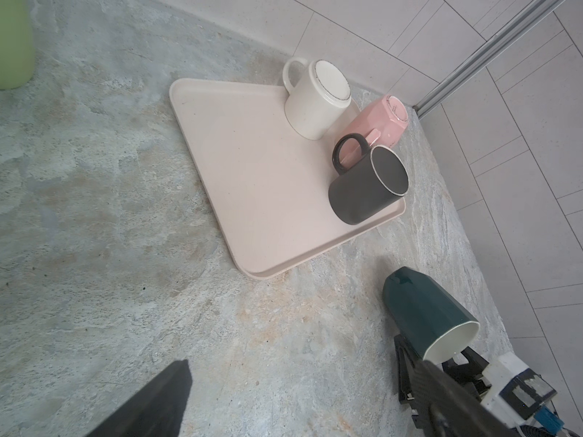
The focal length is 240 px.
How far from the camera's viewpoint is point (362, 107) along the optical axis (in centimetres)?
56.7

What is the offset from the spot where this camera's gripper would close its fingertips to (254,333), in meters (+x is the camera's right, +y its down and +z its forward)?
(-0.046, 0.066, 0.176)

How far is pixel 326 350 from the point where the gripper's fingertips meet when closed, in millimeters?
237

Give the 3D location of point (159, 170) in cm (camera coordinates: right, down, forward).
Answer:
(-14.9, -5.1, 28.7)

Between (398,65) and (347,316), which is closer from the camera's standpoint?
(347,316)

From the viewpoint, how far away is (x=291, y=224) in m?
0.345

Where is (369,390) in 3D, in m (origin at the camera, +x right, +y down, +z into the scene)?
(0.104, 0.214, 0.310)

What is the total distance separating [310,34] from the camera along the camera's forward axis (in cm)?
50.0

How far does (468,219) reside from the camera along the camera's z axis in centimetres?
65.9

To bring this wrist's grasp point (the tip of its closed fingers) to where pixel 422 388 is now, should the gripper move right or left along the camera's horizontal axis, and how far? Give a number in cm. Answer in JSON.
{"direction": "right", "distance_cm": 4.2}

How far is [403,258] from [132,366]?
1.378 feet

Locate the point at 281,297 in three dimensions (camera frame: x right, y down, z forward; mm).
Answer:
(-12, 92, 299)

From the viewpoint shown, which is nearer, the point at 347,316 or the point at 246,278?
the point at 246,278

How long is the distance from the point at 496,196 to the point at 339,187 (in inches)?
20.05

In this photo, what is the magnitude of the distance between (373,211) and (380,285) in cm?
11.7

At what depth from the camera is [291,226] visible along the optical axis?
343 mm

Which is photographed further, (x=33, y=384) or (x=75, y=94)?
(x=75, y=94)

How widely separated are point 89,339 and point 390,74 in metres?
0.746

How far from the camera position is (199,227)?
28.4cm

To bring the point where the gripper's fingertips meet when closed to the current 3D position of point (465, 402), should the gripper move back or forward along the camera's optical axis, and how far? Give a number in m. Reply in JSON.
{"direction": "back", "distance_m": 0.028}

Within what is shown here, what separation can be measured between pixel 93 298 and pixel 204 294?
0.091m

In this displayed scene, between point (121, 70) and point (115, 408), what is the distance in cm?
33.5

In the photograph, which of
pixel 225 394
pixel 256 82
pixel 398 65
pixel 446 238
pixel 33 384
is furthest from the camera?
pixel 398 65

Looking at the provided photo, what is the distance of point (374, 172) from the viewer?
32.3cm

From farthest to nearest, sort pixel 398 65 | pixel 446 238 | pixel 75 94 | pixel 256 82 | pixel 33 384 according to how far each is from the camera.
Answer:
pixel 398 65 → pixel 446 238 → pixel 256 82 → pixel 75 94 → pixel 33 384

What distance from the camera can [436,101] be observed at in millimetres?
718

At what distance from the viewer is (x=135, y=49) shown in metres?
0.331
